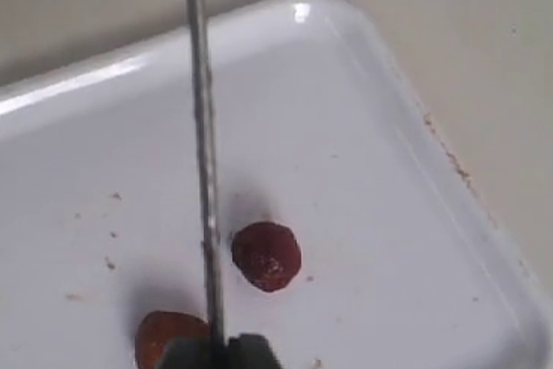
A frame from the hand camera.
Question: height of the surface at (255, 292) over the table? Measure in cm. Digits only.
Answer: 0.0

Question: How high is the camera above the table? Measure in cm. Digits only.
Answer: 27.0

